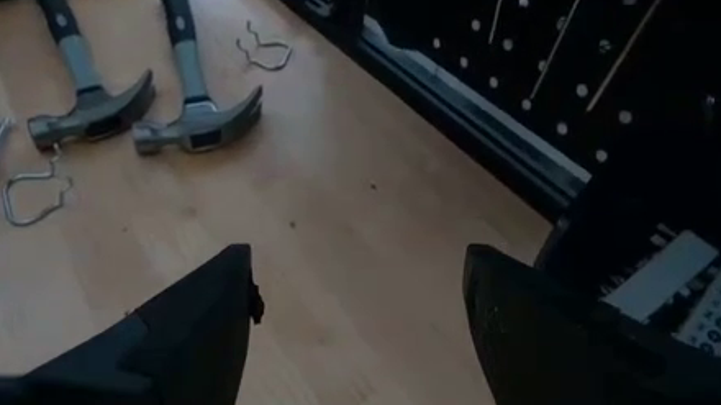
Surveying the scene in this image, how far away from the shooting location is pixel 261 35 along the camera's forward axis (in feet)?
1.744

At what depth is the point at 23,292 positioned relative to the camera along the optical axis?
0.298m

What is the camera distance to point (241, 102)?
41.1 centimetres

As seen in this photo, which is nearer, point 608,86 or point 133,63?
point 608,86

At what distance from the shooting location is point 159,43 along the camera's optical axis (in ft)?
1.635

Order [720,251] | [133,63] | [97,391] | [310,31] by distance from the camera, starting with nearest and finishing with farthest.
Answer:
[97,391], [720,251], [133,63], [310,31]

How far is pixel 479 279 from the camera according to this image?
100 mm

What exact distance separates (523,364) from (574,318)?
0.047 ft

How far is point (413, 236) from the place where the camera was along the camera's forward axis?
37.1cm

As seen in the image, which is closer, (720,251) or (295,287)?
(720,251)

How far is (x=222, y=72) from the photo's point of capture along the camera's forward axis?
1.566 feet

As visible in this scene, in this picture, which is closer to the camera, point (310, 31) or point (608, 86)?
point (608, 86)

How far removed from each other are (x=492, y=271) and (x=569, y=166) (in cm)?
32.5

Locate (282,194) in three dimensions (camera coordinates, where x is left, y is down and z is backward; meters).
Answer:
(0.057, -0.006, -0.383)

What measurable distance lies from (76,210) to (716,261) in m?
0.373

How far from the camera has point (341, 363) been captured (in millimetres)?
300

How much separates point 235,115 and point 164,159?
2.51 inches

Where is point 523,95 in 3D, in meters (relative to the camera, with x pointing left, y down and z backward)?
(-0.119, -0.079, -0.401)

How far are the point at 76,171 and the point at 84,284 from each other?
0.105 metres

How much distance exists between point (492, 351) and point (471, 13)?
36.3cm

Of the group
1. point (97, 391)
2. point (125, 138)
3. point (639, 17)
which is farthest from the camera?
point (125, 138)

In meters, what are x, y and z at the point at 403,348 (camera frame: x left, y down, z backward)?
(-0.024, 0.083, -0.312)

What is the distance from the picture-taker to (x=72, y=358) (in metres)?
0.060
